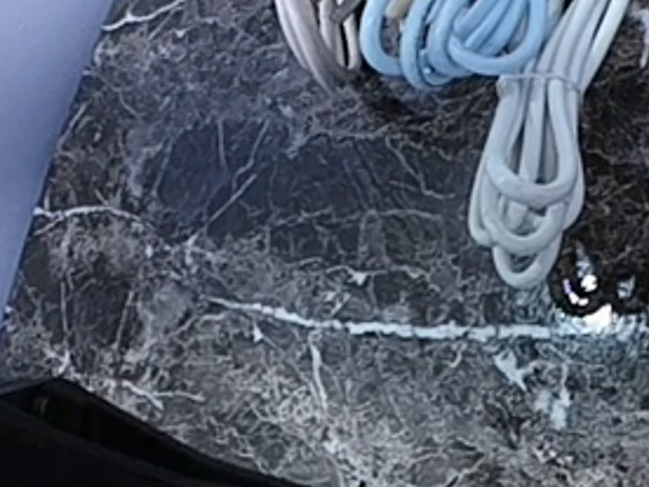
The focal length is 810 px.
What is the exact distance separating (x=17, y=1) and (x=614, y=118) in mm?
504

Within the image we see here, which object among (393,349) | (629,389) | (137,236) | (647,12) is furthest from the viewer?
(137,236)

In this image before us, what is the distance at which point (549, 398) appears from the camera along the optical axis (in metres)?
0.309

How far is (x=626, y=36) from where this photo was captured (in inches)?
12.98

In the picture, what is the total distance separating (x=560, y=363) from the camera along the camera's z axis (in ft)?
1.017

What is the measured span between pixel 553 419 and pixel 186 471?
19.7cm

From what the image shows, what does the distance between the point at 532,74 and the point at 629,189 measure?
0.200 ft

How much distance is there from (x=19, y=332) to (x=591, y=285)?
466mm

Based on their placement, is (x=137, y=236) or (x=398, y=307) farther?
(x=137, y=236)

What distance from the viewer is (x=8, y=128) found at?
0.641m

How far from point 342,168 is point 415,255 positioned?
72mm

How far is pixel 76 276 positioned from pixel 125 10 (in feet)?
0.729

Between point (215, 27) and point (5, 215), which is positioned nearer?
point (215, 27)

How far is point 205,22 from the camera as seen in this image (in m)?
0.546

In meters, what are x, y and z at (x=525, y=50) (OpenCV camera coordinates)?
(0.075, -0.075, 0.298)

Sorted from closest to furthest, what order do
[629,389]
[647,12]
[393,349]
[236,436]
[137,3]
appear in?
[629,389]
[647,12]
[393,349]
[236,436]
[137,3]

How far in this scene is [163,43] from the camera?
574 millimetres

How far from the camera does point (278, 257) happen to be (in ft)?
1.418

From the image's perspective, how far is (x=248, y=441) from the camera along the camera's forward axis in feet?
1.353

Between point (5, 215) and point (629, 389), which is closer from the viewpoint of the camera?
point (629, 389)

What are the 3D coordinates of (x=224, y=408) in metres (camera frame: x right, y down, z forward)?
(-0.055, 0.089, 0.431)

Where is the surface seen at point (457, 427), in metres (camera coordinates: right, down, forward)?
(0.057, 0.078, 0.333)

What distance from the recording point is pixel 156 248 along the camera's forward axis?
511mm
